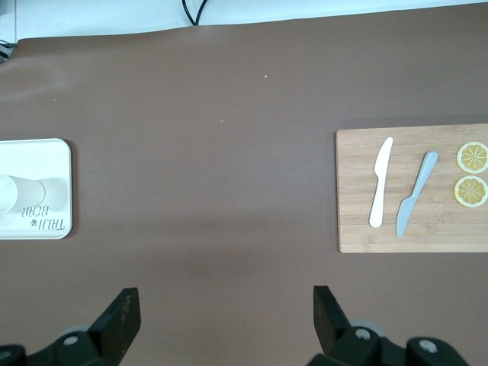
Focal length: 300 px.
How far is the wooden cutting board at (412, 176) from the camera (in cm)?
56.6
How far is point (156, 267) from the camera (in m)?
0.622
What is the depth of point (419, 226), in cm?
55.3
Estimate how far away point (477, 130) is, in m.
0.544
